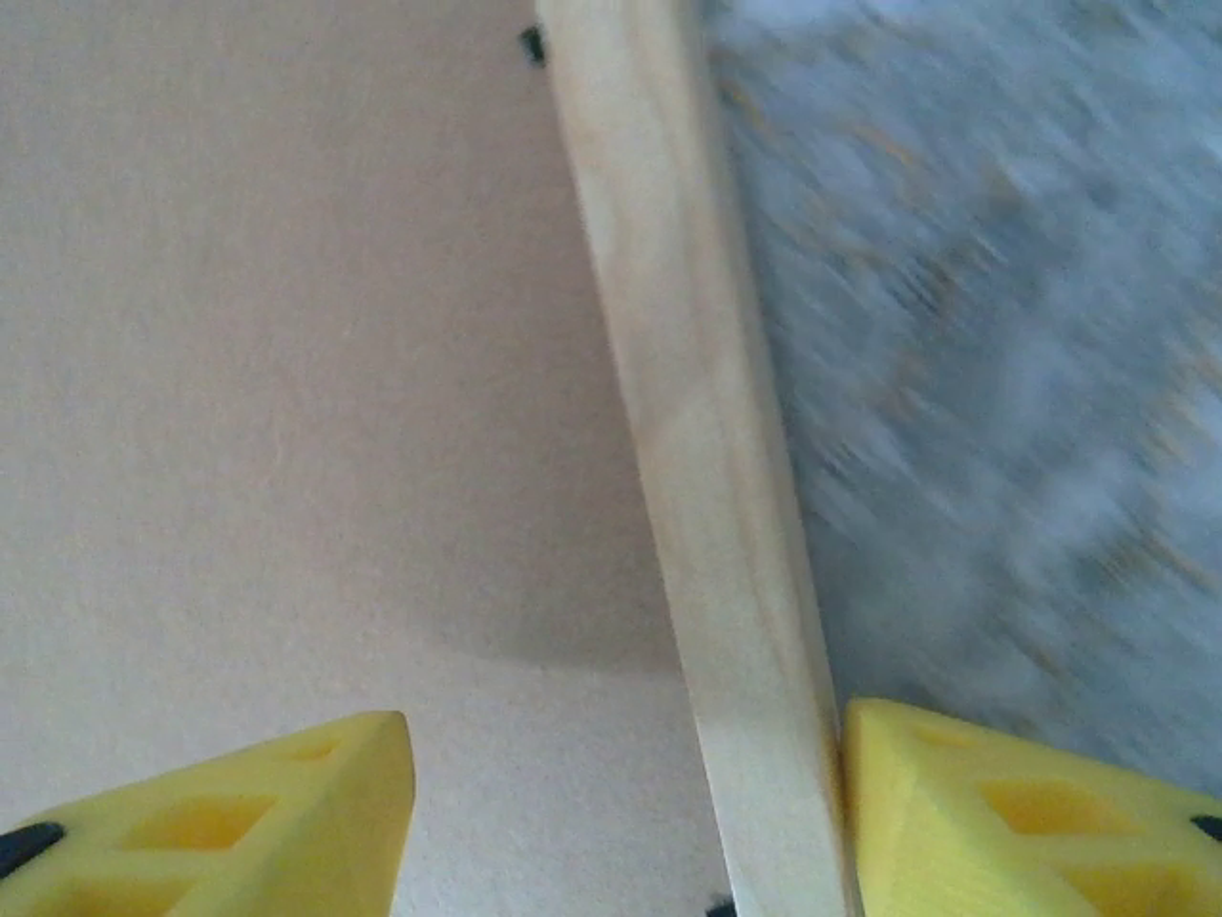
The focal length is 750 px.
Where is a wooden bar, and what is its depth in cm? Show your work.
Position in the image: (625, 58)
Edge pixels: (640, 469), (782, 437)
Span in the image = √((782 - 640)² + (469 - 437)²) = 146 px
Physical span ≈ 1.8 cm
Depth = focal length · physical span / span in the image = 750 · 1.8 / 146 = 9.2 cm
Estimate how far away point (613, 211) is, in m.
0.09
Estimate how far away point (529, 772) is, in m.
0.12
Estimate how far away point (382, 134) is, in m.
0.11
